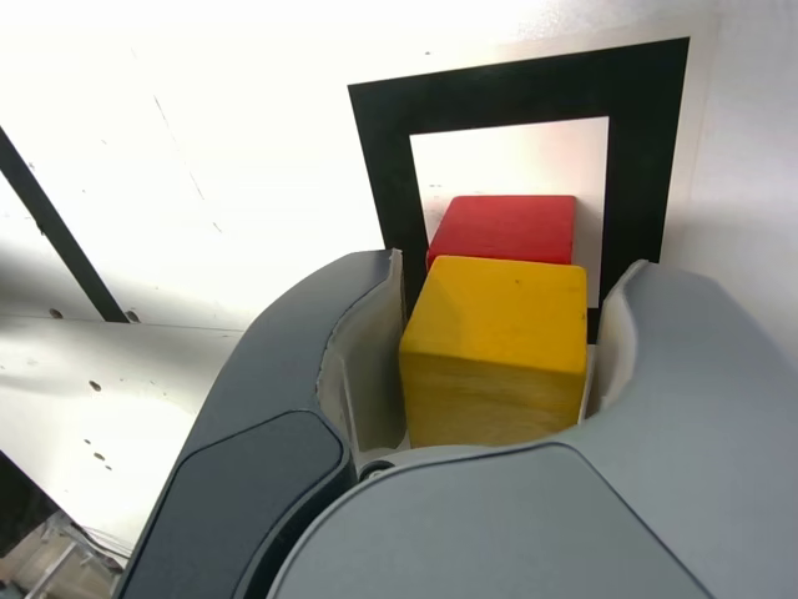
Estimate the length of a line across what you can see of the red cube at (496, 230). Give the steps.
True size ≈ 4.1 cm
Edge pixels: (435, 233), (574, 227)
Size in pixels = √((574 − 435)² + (233 − 227)²) = 139 px
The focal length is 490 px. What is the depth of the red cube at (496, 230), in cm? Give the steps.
Distance from the camera = focal length × true size / size in pixels = 490 × 4.1 / 139 = 14.5 cm
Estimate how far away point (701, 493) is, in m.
0.055
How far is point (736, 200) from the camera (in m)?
0.144
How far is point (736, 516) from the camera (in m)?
0.053
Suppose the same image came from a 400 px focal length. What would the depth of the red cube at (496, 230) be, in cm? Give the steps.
Distance from the camera = focal length × true size / size in pixels = 400 × 4.1 / 139 = 11.8 cm
